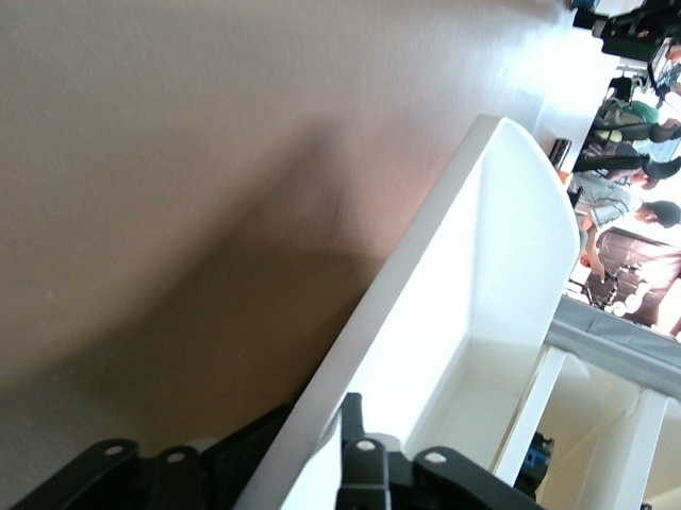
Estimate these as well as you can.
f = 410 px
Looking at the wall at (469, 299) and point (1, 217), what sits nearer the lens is point (1, 217).
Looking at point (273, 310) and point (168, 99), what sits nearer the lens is point (168, 99).
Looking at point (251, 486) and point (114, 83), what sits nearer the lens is point (251, 486).
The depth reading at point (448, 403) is 35.0 centimeters.
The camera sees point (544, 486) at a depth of 35.9 centimeters.
